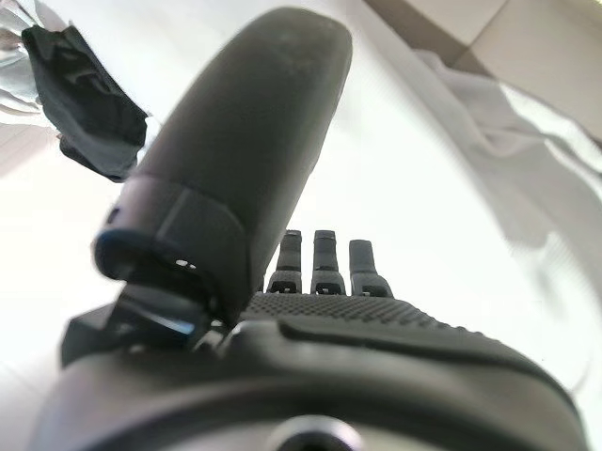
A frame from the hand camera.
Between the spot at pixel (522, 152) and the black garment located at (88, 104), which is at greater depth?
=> black garment located at (88, 104)
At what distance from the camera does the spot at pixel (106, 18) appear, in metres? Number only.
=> 0.405
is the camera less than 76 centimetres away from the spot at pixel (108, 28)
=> yep
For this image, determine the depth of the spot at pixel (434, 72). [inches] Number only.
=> 13.3
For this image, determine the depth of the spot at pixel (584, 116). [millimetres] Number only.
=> 305
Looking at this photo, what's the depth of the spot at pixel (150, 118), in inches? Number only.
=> 18.7
